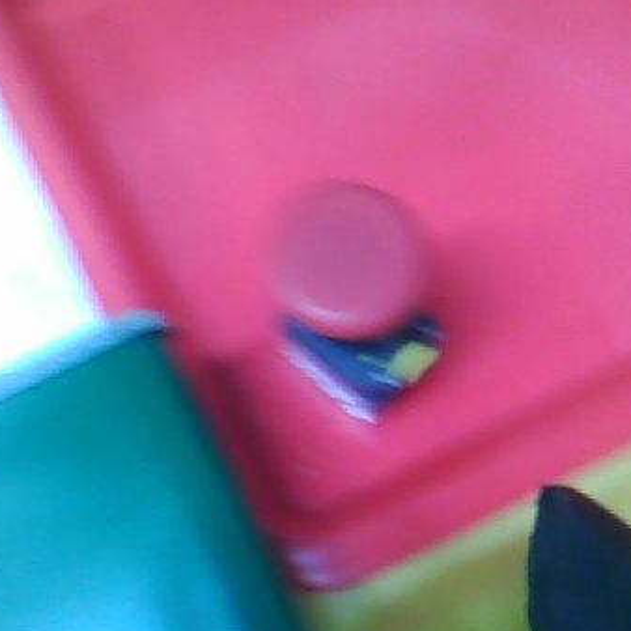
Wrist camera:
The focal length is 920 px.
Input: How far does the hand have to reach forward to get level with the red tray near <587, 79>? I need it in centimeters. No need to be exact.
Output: 22 cm.
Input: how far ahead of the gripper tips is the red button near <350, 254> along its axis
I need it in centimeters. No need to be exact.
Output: 11 cm.
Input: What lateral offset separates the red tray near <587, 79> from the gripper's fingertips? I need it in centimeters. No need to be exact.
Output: Right 11 cm.
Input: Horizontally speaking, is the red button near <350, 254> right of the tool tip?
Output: Yes.
